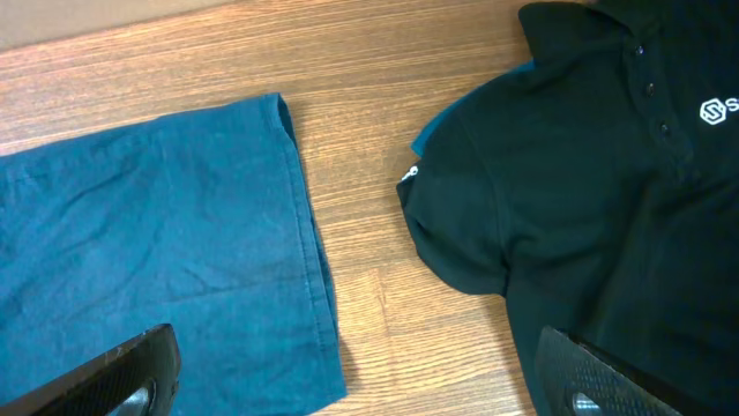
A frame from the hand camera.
[INFO] required lateral move for the black polo shirt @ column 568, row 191: Right.
[INFO] the dark garment @ column 157, row 227 lateral displacement from the jaws: Left by 7.0 in.
[INFO] the dark garment @ column 157, row 227 along-axis offset from fingertips: 8.2 in.
